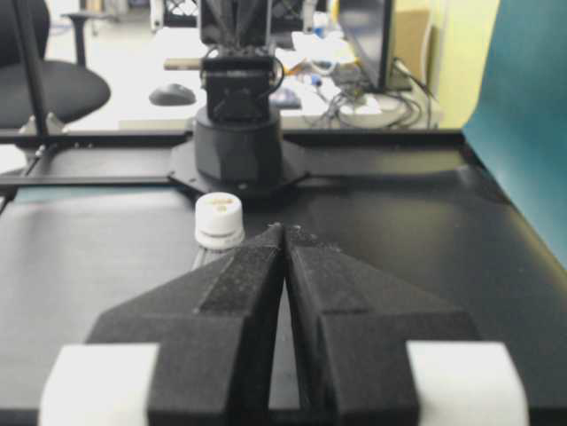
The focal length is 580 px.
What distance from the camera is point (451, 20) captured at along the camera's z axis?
2298 mm

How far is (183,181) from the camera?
79.6cm

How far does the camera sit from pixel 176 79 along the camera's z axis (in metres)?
1.360

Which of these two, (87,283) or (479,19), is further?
(479,19)

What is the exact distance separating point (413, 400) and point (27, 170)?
895mm

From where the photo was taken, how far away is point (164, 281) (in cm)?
63.4

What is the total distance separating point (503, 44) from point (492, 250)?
319mm

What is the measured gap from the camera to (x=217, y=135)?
2.451 feet

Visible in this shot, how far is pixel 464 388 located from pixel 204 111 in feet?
2.439

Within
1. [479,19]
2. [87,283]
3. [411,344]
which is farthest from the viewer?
[479,19]

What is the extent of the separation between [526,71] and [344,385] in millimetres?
781

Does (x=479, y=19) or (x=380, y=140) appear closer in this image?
(x=380, y=140)

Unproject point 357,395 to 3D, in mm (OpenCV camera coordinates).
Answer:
(10, 23, 77)

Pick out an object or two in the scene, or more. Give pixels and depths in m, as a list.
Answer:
- cap (218, 218): 0.379 m

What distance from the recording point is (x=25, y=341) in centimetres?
55.8

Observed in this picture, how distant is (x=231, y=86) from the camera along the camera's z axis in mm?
722

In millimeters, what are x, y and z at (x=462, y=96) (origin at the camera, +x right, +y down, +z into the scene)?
(717, -490, 2257)

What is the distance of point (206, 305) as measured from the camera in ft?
0.304
